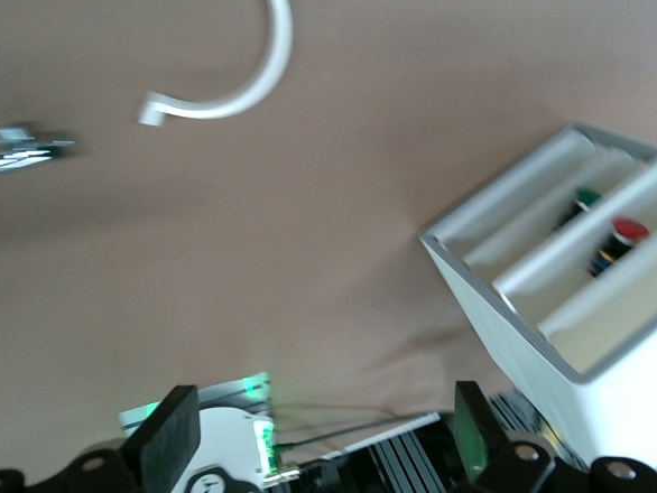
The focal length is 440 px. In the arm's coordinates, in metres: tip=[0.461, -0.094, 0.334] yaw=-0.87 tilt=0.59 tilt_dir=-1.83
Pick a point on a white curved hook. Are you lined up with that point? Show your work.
White curved hook: at (159, 105)
Going straight down, the gripper lands at: (221, 123)
Offset right in the picture ≈ -0.052 m
Offset up in the picture ≈ 0.028 m
Picture right, in the arm's axes = (cos(yaw), sin(yaw)) = (cos(-0.87), sin(-0.87)) = (0.645, -0.764)
Picture up, in the arm's axes = (-sin(yaw), cos(yaw)) = (0.764, 0.645)
Move = offset right * picture right + offset up * picture up = -0.052 * (0.645, -0.764) + 0.028 * (0.764, 0.645) = (-0.012, 0.058) m
Goal = tip + move = (0.461, -0.094) + (-0.012, 0.058) = (0.449, -0.036) m
Length of the move = sqrt((-0.012)^2 + 0.058^2) = 0.059 m
Lined up (within 0.02 m)? 0.059 >= 0.02, so no
